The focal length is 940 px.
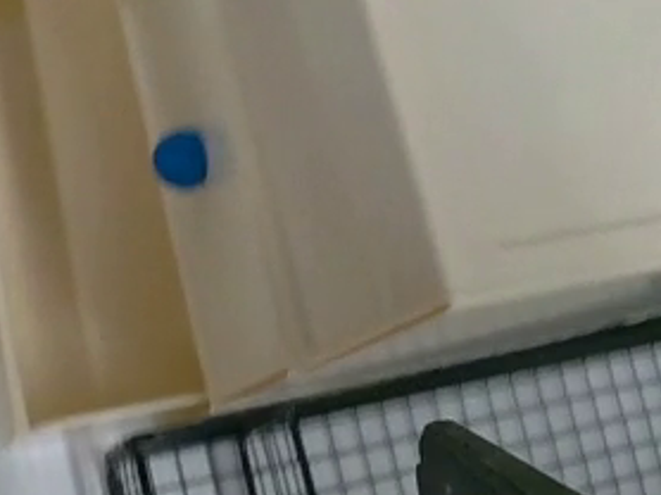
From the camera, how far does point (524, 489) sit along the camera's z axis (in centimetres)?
11.4

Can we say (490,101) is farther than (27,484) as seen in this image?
No

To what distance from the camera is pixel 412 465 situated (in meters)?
0.423

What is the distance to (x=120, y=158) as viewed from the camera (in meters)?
0.410

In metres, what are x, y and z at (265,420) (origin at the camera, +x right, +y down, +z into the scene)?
(-0.028, 0.072, 0.391)

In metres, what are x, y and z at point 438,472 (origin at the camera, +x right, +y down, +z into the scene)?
(0.016, 0.034, 0.142)

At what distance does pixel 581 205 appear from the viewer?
0.191 metres

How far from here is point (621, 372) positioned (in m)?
0.478

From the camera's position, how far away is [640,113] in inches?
7.98

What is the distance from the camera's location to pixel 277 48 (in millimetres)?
227

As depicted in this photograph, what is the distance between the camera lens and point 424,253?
0.587 ft

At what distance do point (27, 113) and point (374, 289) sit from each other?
0.256m

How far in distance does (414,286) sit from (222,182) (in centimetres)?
10.6

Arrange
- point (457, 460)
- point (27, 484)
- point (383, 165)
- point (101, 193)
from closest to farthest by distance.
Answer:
point (457, 460)
point (383, 165)
point (27, 484)
point (101, 193)

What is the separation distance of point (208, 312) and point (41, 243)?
116 mm

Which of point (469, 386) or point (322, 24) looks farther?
point (469, 386)

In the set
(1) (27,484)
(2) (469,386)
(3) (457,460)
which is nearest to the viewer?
(3) (457,460)

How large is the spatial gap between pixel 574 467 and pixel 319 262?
278 millimetres

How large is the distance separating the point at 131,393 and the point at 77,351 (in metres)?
0.029

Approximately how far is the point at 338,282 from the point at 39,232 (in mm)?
215

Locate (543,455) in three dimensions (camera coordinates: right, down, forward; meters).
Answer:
(0.097, 0.097, 0.449)

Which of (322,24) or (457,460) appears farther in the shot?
(322,24)

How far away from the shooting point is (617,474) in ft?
1.511
